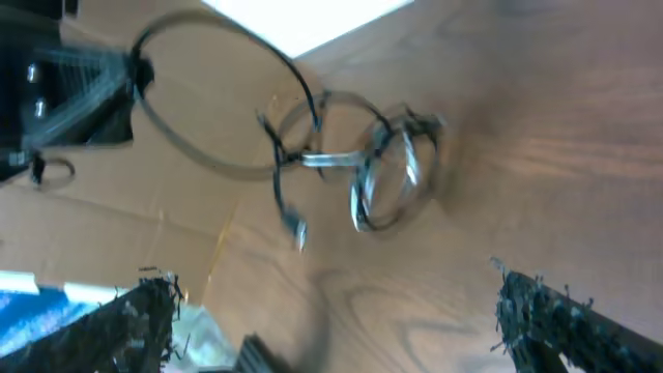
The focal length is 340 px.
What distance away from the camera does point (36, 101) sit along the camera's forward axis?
7.97 inches

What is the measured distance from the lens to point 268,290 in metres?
0.712

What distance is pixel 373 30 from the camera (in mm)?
729

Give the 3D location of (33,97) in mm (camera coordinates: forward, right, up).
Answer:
(202, -179, 53)

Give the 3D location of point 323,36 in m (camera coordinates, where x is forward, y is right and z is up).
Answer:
(0.891, -0.012, 0.393)

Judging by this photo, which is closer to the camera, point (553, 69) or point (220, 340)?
point (553, 69)

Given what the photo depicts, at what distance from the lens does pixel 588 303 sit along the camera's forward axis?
0.290m

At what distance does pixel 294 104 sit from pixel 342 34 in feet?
0.712

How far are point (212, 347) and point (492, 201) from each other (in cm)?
96.6

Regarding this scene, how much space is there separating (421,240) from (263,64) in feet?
2.610

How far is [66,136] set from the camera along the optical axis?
0.676 feet

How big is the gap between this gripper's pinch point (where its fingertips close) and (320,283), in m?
0.510

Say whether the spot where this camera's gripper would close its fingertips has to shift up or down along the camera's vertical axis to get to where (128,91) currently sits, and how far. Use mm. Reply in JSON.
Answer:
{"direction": "up", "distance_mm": 92}

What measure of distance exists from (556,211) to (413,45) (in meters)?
0.393

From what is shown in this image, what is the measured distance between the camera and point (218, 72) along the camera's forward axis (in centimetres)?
95.5

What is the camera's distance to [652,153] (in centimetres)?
29.1

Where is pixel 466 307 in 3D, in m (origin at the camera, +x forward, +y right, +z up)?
(0.374, 0.155, -0.137)

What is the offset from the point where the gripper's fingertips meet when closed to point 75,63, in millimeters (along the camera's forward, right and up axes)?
(101, -149, 106)

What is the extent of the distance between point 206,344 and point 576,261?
1.017m

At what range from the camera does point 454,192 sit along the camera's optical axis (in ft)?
1.430

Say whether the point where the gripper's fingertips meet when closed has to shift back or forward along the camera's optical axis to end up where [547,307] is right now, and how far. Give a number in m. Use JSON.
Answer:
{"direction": "back", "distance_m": 0.023}

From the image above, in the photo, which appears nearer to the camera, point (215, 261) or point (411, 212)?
point (411, 212)

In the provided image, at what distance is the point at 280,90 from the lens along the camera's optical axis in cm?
104.5

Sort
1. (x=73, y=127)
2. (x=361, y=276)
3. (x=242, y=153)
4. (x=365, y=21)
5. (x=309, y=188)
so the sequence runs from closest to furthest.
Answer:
(x=73, y=127) < (x=361, y=276) < (x=309, y=188) < (x=365, y=21) < (x=242, y=153)

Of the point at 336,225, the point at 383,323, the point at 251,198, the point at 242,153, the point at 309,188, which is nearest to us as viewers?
the point at 383,323

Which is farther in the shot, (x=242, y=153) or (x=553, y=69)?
(x=242, y=153)

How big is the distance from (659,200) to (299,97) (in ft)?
2.524
